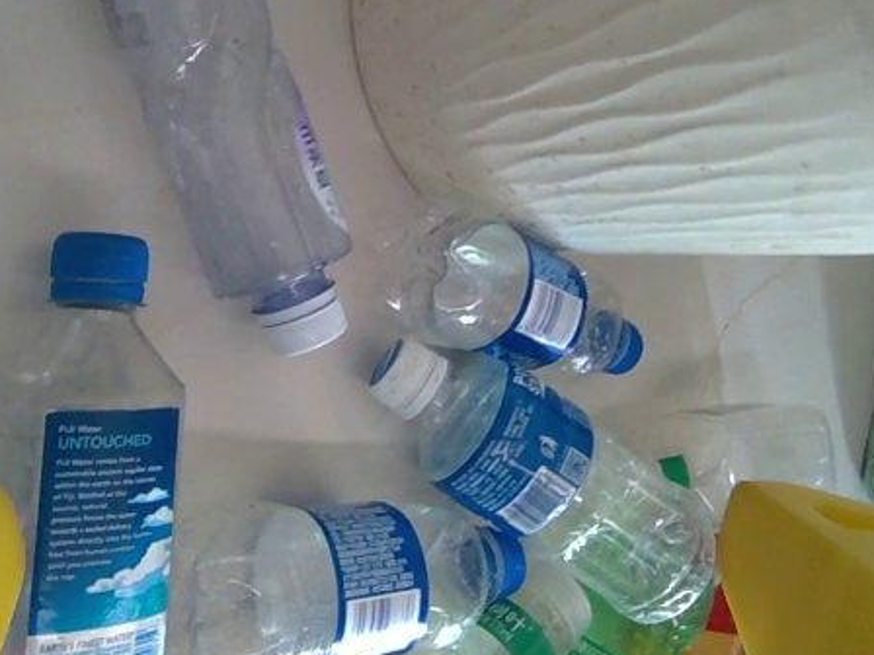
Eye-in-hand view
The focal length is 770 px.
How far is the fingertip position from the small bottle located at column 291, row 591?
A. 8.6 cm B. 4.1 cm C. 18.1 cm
C. 18.1 cm
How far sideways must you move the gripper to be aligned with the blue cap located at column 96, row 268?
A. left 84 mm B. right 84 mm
A. left 84 mm
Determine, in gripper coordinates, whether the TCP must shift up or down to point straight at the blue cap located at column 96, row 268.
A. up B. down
B. down
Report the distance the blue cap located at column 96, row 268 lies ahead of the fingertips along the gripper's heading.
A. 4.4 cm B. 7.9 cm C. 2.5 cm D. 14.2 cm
D. 14.2 cm
